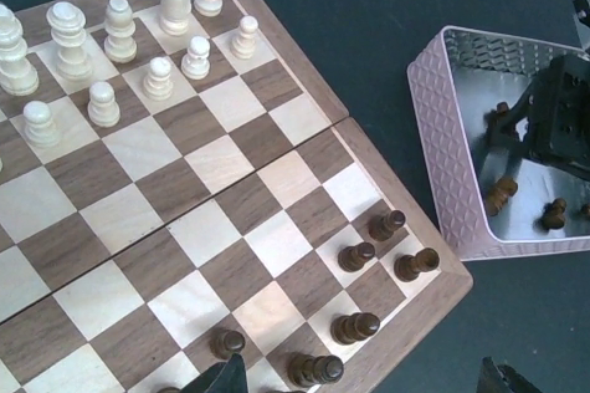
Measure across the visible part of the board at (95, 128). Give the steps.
Actual span ~ 14.2 cm
Edge pixels: (25, 11), (155, 229)
Span in pixels = sqrt((155 - 25)**2 + (229 - 11)**2) = 254 px
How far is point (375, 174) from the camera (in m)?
0.325
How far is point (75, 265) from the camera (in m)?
0.236
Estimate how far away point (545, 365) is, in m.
0.367
